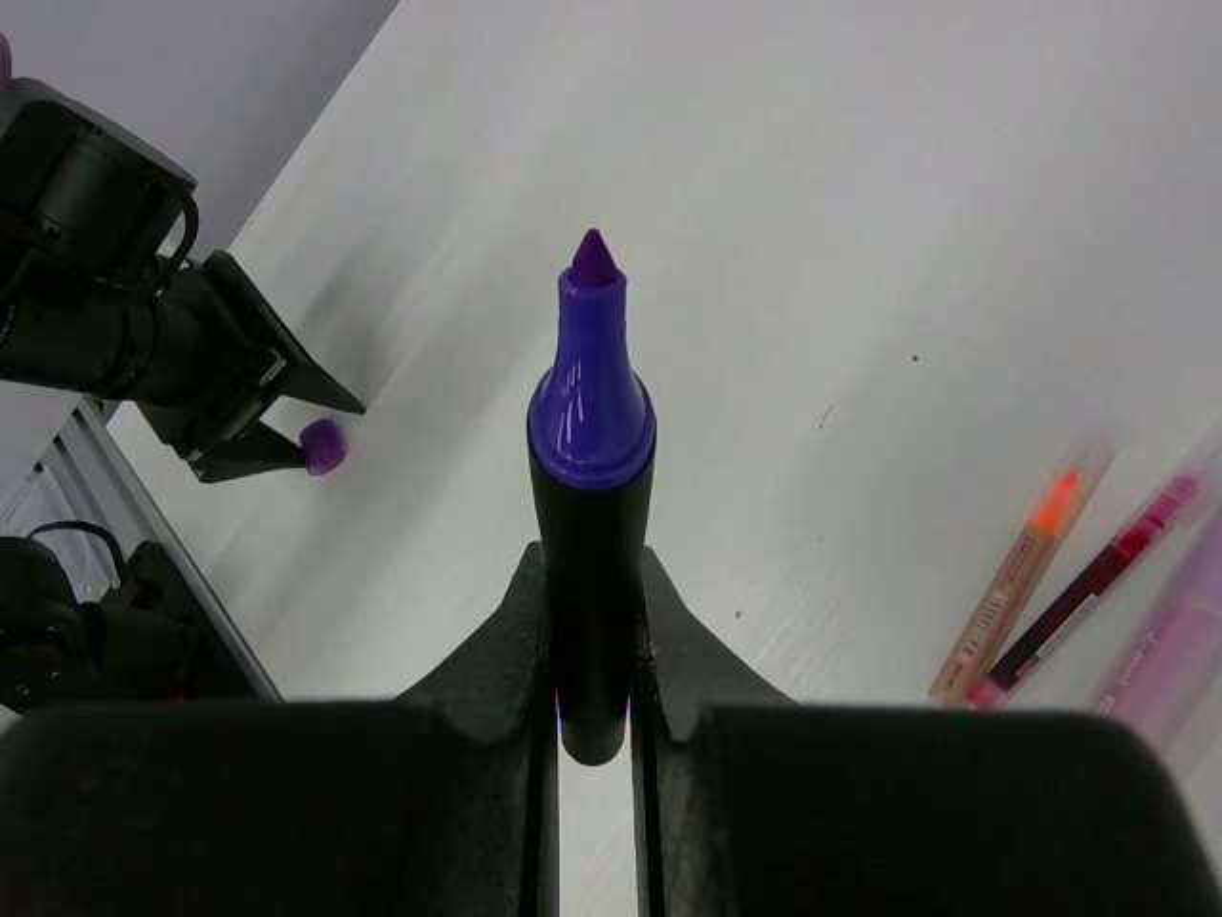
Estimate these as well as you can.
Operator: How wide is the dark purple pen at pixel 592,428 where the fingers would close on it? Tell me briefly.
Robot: The dark purple pen at pixel 592,428 is approximately 1.5 cm in width.
